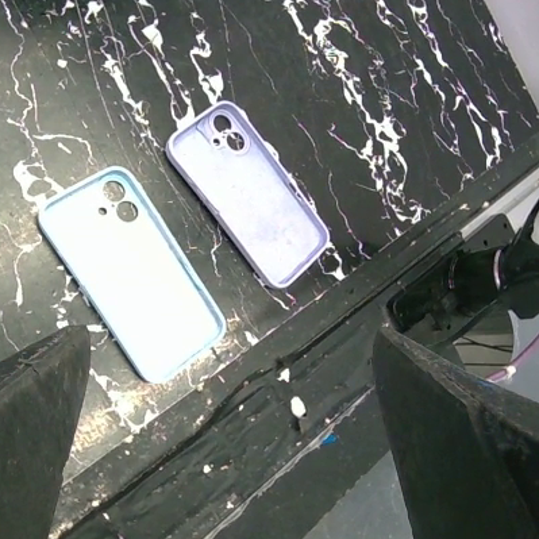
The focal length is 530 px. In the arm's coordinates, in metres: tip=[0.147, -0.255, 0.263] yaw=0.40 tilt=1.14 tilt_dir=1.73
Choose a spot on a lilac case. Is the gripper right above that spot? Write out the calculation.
Lilac case: at (218, 151)
Where the gripper would land: (68, 369)
Error right in the image ≈ 0.103 m
Error up in the image ≈ 0.177 m
Image right, in the arm's axes = (cos(yaw), sin(yaw)) = (cos(0.40), sin(0.40)) = (0.921, 0.389)
Image up, in the arm's axes = (-sin(yaw), cos(yaw)) = (-0.389, 0.921)
Move = error right × image right + error up × image up = 0.103 × (0.921, 0.389) + 0.177 × (-0.389, 0.921) = (0.026, 0.203) m
Target = tip + move = (0.147, -0.255) + (0.026, 0.203) = (0.173, -0.052) m
Length of the move = √(0.026² + 0.203²) = 0.205 m
Lined up (within 0.02 m)? 0.205 ≥ 0.02, so no
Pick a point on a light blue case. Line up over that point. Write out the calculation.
Light blue case: at (131, 269)
Where the gripper would land: (68, 369)
Error right in the image ≈ 0.038 m
Error up in the image ≈ 0.073 m
Image right, in the arm's axes = (cos(yaw), sin(yaw)) = (cos(0.40), sin(0.40)) = (0.921, 0.389)
Image up, in the arm's axes = (-sin(yaw), cos(yaw)) = (-0.389, 0.921)
Move = error right × image right + error up × image up = 0.038 × (0.921, 0.389) + 0.073 × (-0.389, 0.921) = (0.007, 0.082) m
Target = tip + move = (0.147, -0.255) + (0.007, 0.082) = (0.154, -0.173) m
Length of the move = √(0.007² + 0.082²) = 0.082 m
Lined up before moving (within 0.02 m)? 0.082 ≥ 0.02, so no
